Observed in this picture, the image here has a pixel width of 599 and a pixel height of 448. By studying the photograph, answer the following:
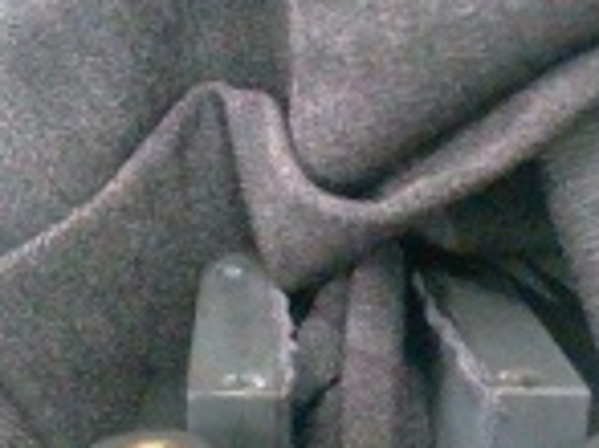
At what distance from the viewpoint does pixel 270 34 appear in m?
0.09

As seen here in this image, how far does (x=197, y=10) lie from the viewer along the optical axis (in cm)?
9.1

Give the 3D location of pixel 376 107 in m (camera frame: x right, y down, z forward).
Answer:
(0.007, -0.011, 0.082)

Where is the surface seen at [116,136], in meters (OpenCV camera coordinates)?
(-0.019, -0.009, 0.092)

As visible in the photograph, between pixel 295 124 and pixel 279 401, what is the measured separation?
1.14 inches

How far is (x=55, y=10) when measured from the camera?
0.09m

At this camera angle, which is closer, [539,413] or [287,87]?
[539,413]

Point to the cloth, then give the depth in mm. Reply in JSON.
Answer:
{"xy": [364, 393], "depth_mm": 85}

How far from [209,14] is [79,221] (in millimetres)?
25

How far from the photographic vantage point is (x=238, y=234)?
0.314ft

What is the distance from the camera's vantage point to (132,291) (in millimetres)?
92

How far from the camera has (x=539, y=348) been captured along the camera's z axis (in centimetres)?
7.7

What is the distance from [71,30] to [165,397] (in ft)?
0.12

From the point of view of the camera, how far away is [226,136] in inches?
3.67

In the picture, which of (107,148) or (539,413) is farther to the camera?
(107,148)

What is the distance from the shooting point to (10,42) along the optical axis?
8.8cm
